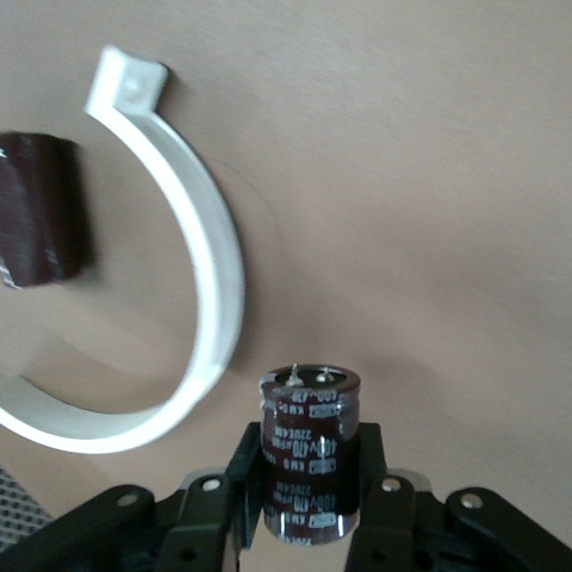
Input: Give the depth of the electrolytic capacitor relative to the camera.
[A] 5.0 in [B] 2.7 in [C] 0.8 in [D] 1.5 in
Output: A
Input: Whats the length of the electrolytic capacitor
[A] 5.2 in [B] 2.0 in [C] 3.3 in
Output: B
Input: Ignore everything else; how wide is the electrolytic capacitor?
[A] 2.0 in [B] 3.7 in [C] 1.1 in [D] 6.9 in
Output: C
